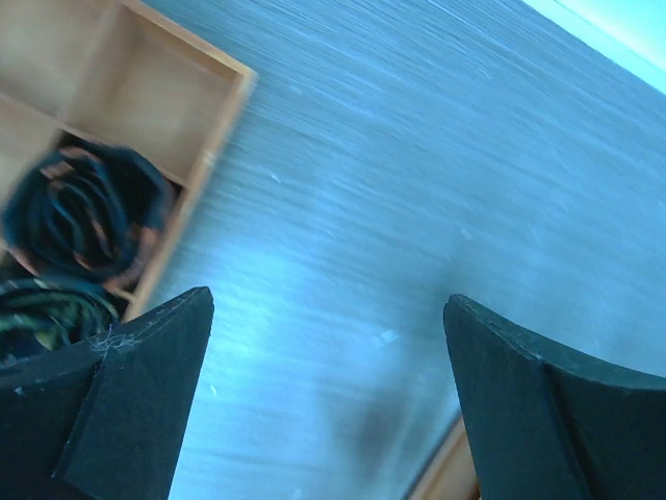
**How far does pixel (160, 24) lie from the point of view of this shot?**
Approximately 0.249 metres.

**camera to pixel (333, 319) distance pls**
Around 0.366 metres.

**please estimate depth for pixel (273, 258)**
Its depth is about 0.342 metres.

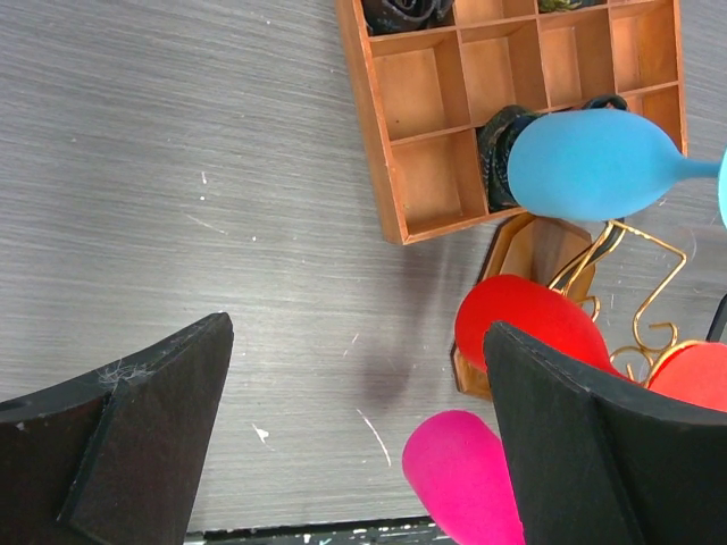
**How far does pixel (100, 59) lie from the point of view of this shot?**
Approximately 0.348 metres.

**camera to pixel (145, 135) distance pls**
Around 0.365 metres.

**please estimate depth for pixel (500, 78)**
Its depth is about 0.450 metres.

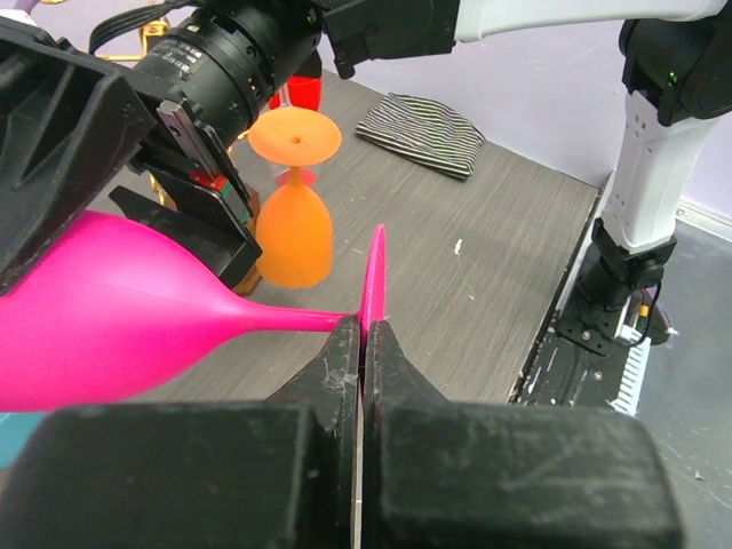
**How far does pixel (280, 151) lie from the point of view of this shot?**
Approximately 0.356 metres.

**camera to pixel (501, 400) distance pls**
Around 0.526 metres.

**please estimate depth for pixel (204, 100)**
Its depth is about 0.207 metres.

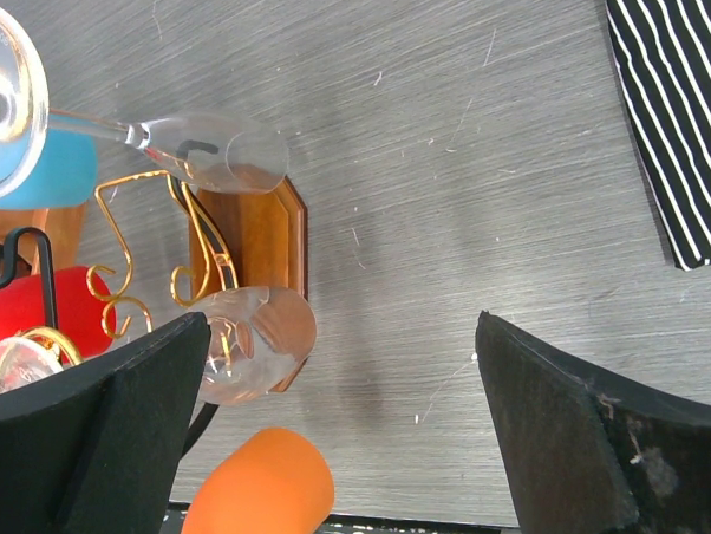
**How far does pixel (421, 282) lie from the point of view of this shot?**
Approximately 0.399 metres.

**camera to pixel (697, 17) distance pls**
Around 0.297 metres.

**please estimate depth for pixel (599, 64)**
Its depth is about 0.329 metres.

